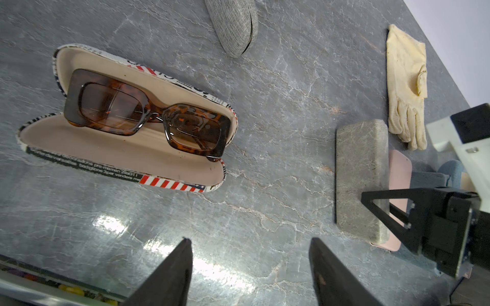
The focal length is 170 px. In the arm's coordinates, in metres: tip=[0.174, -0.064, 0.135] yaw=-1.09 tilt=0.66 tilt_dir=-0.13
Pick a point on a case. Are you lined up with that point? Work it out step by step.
Case: at (140, 158)
Spot straight below the gripper: (204, 200)
Error right in the picture ≈ -0.064 m
Error up in the picture ≈ 0.047 m
Picture right, in the arm's axes = (cos(yaw), sin(yaw)) = (cos(-1.09), sin(-1.09)) = (0.462, -0.887)
Picture up, in the arm's axes = (-sin(yaw), cos(yaw)) = (0.887, 0.462)
Move = error right · picture right + error up · picture up = -0.064 · (0.462, -0.887) + 0.047 · (0.887, 0.462) = (0.012, 0.078) m
New position = tip + move = (0.174, -0.064) + (0.012, 0.078) = (0.186, 0.014) m
Distance to move = √(0.012² + 0.078²) = 0.079 m
Lined up (within 0.02 m)? 0.079 ≥ 0.02, so no
